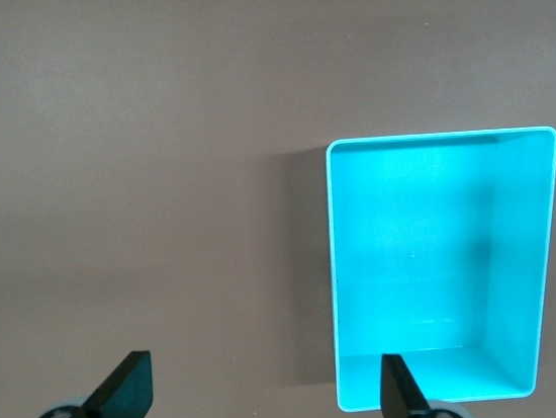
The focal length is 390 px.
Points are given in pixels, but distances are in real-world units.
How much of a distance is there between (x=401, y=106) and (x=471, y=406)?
45.1 centimetres

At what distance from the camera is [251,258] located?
1.707 feet

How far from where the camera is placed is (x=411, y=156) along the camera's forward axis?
49.5 centimetres

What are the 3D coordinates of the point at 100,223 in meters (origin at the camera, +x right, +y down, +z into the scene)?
(-0.228, 0.019, 0.513)

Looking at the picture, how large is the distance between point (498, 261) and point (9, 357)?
68.1cm

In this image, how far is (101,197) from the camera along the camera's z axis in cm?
50.7

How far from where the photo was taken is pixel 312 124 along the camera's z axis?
0.487 m

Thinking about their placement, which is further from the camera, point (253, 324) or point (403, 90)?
point (253, 324)

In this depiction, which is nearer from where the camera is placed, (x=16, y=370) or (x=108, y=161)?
(x=108, y=161)

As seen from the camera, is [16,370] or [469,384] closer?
[469,384]

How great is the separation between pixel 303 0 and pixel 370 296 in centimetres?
38.2

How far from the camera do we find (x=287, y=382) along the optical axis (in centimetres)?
55.5

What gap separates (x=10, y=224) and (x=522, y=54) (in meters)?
0.678

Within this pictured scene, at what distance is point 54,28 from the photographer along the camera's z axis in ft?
1.543

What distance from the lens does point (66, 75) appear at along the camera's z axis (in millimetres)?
480

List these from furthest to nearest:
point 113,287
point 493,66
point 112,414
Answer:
point 113,287 > point 493,66 > point 112,414

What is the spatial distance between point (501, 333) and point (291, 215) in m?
0.322

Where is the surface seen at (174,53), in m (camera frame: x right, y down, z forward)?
(-0.122, -0.185, 0.474)

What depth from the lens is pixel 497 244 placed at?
0.502 meters

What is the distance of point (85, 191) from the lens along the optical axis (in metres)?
0.506

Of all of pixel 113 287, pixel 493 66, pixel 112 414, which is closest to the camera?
pixel 112 414

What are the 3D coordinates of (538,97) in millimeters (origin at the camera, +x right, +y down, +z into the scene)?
(328, -140, 477)

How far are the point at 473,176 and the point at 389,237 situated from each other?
13.4 centimetres
